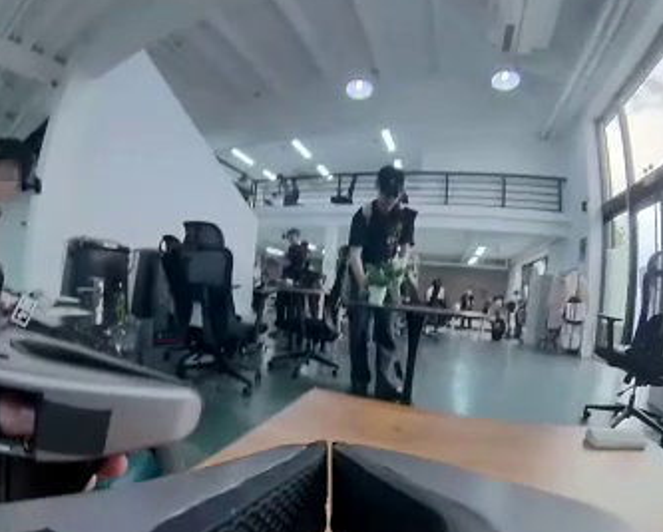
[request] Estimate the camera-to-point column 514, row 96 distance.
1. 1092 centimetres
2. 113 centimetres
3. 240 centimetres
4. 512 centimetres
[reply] 4
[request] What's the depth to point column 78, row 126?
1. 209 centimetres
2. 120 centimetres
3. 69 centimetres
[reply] 1
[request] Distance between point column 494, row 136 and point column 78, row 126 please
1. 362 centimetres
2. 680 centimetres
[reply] 2
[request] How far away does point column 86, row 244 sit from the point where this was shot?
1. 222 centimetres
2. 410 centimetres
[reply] 1
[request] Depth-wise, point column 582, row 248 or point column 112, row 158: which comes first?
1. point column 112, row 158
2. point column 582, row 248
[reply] 1
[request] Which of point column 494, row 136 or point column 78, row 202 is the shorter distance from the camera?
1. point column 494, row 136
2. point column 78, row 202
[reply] 2
